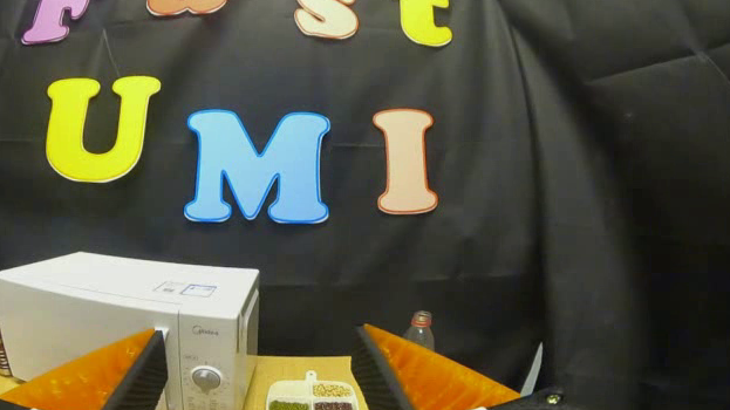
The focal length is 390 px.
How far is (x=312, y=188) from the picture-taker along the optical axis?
0.88 m

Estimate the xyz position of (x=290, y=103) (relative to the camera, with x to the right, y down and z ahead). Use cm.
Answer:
(-17.9, -28.6, 88.3)

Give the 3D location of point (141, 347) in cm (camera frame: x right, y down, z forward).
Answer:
(-8.1, 6.5, 11.6)

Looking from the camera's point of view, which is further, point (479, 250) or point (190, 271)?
point (479, 250)

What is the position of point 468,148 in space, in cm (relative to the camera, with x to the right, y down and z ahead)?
(27.6, -16.0, 95.1)

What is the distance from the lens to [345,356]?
80.4cm

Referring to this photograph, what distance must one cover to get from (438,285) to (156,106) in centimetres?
88.7

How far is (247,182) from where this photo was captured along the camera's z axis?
849 mm

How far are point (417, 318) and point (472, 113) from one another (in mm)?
645

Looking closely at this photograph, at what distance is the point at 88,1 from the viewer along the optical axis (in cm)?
75.4

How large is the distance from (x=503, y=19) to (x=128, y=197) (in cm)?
122.0

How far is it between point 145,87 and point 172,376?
798 mm

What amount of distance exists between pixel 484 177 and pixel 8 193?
1.28 m

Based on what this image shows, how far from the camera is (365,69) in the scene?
930 millimetres

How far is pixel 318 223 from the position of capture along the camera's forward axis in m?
0.88

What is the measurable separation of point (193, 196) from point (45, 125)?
49.9 centimetres

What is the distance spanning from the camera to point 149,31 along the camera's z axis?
812mm

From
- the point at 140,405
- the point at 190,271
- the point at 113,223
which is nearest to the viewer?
the point at 140,405

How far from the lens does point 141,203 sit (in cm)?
79.2

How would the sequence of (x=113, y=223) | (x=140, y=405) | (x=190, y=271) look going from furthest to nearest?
(x=113, y=223), (x=190, y=271), (x=140, y=405)

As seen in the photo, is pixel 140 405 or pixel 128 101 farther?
pixel 128 101

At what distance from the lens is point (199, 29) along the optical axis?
84.7 centimetres
